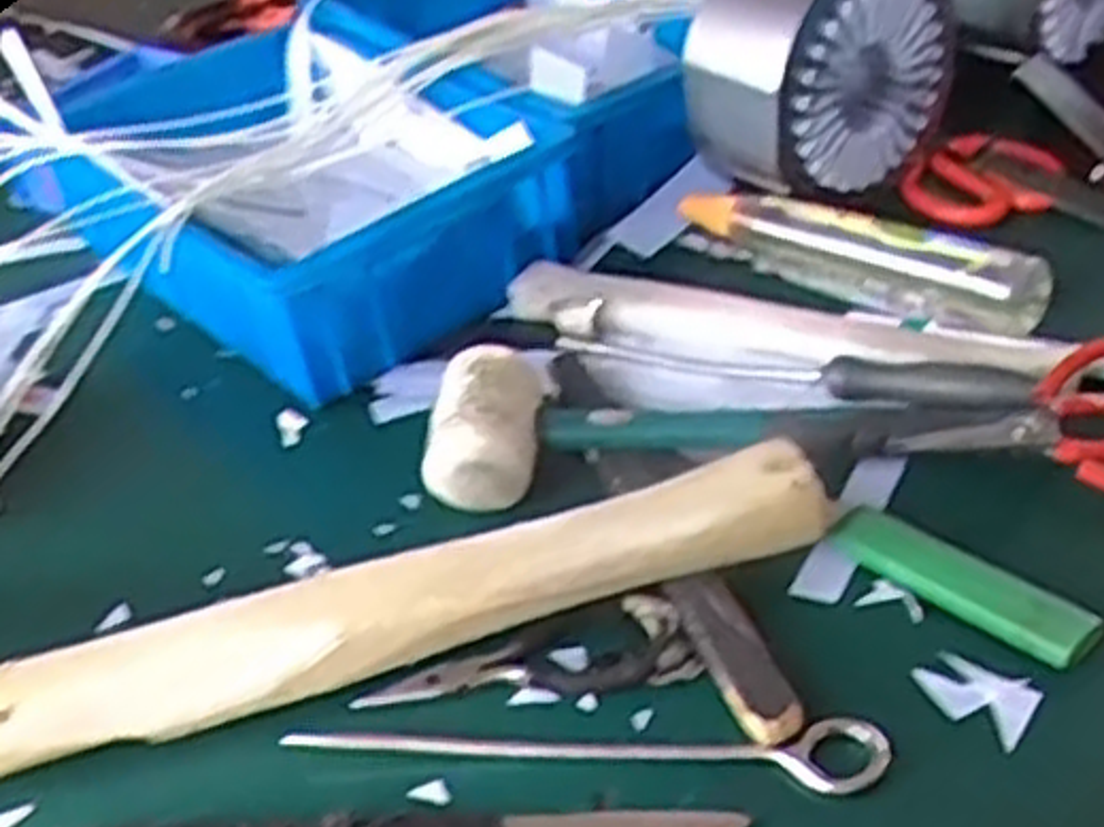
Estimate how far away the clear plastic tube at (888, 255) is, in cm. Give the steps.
Edges: (681, 217), (1051, 302)
Physical size ≈ 20.6 cm
Apparent size = √((1051 − 681)² + (302 − 217)²) = 380 px
Focal length ≈ 1350 px
Distance = focal length × physical size / apparent size = 1350 × 20.6 / 380 = 73.2 cm
